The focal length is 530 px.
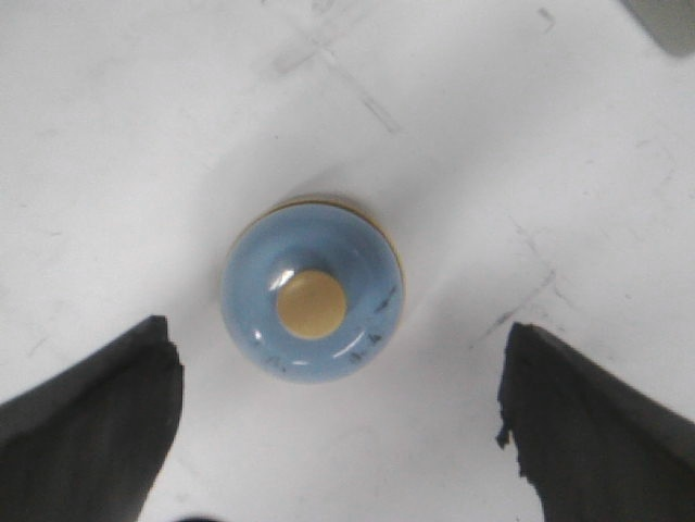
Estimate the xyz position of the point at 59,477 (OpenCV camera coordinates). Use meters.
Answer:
(-0.039, 0.032, 0.072)

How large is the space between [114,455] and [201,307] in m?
0.106

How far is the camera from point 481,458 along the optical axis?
0.195m

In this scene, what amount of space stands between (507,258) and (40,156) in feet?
0.556

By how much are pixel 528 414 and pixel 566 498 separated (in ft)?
0.053

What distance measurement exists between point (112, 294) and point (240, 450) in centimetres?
7.2

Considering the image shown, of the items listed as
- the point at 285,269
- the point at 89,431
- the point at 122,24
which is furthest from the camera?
the point at 122,24

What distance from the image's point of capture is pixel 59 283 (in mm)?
188

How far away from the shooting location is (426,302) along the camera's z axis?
194 mm

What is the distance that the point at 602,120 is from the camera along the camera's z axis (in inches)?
7.74

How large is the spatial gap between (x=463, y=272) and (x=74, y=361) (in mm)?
141

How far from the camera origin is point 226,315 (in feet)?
0.534

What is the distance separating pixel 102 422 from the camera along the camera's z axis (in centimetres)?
8.2

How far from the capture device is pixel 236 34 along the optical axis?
189 millimetres

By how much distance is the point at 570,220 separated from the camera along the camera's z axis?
0.645 ft

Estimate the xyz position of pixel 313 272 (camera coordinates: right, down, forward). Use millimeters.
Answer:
(-10, 10, 148)

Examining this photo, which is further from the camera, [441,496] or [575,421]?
[441,496]

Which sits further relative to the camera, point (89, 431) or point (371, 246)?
point (371, 246)

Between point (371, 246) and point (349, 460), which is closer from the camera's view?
point (371, 246)

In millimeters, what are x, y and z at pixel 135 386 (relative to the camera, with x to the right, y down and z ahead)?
(-37, 26, 92)

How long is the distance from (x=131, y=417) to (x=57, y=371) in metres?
0.118

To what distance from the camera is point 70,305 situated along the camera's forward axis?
18.8 centimetres

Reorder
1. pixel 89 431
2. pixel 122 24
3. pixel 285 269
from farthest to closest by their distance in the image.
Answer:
pixel 122 24, pixel 285 269, pixel 89 431
